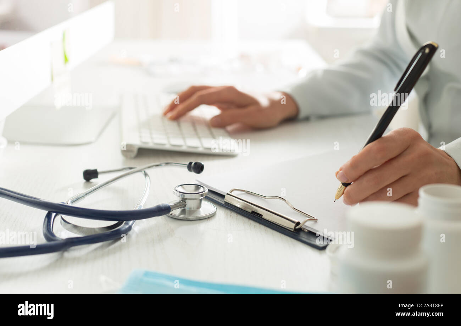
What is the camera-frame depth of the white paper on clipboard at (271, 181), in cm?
54.3
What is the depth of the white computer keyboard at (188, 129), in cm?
75.5
